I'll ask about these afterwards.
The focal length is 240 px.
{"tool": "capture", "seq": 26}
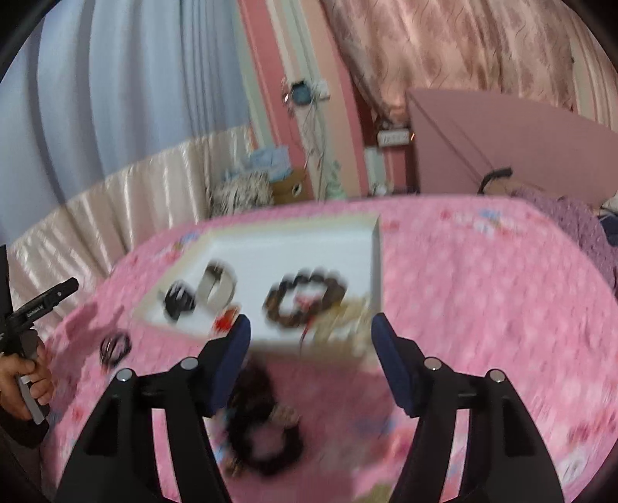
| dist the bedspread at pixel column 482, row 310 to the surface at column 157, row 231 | 0.839 metres |
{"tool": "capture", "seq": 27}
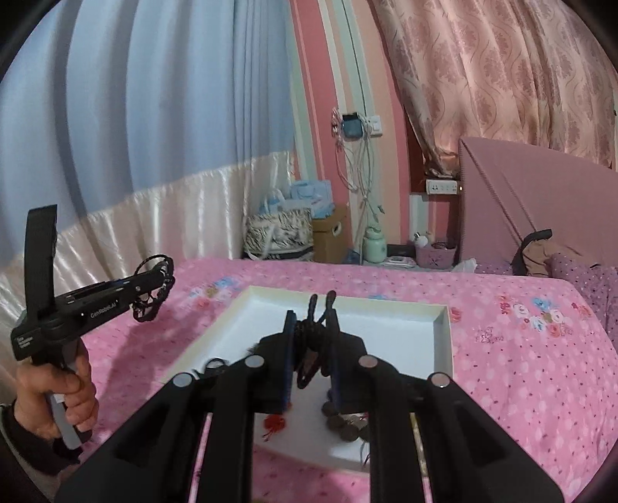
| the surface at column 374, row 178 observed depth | 1.023 metres |
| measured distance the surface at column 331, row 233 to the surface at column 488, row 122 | 0.884 metres |
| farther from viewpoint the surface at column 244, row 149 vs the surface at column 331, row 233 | the surface at column 331, row 233 |
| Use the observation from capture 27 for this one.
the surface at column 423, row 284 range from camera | 0.383 metres |
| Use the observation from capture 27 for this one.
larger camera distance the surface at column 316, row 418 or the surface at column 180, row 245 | the surface at column 180, row 245 |
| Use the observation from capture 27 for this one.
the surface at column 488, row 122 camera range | 0.690 metres |
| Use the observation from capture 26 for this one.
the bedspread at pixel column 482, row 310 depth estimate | 0.190 metres |
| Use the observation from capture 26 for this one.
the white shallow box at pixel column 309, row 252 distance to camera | 0.363 metres |
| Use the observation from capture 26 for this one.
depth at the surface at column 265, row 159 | 1.087 metres |
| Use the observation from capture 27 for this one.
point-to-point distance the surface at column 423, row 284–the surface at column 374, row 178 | 0.759 metres |
